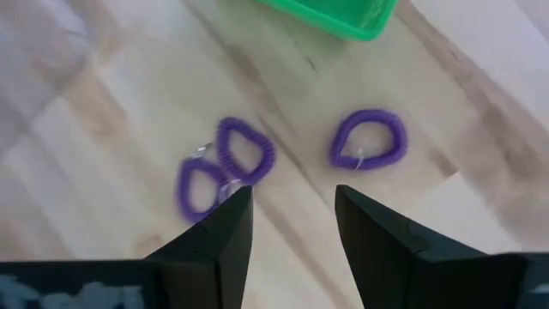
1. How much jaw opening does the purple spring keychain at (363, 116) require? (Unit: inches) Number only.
2.0
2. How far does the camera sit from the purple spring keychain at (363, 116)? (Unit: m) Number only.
0.197
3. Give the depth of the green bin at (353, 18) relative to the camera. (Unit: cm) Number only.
19.2
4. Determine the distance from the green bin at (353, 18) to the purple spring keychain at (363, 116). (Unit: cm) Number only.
6.8
